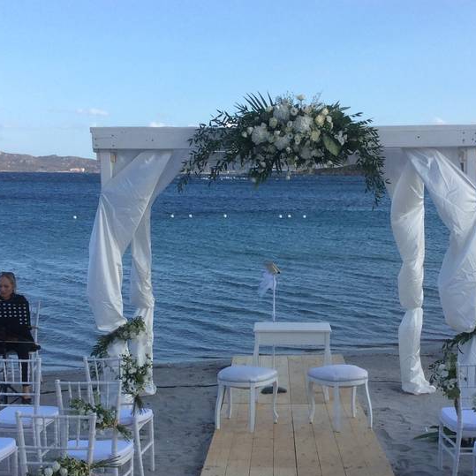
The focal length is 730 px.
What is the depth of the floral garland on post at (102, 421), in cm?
404.7
